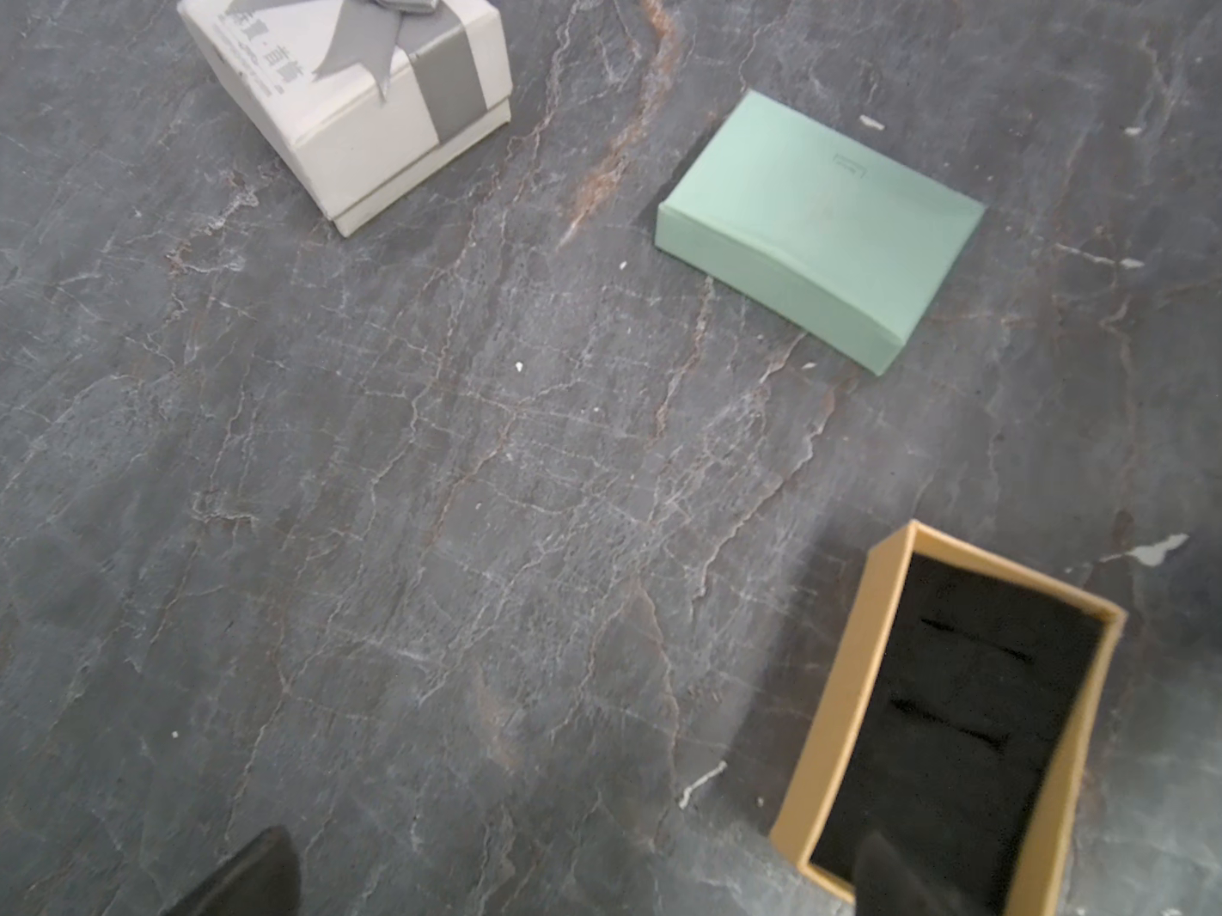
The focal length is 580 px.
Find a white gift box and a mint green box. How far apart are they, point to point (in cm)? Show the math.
White gift box: at (358, 134), depth ≈ 17.3 cm
Mint green box: at (794, 212), depth ≈ 17.1 cm
Offset in the image plane ≈ 13.1 cm
Depth offset = 17.3 - 17.1 = 0.2 cm
Straight-line distance = √(offset in the image plane² + depth offset²) = √(13.1² + 0.2²) = 13.1 cm
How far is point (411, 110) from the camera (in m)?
0.178
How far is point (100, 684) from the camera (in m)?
0.163
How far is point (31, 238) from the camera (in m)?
0.207
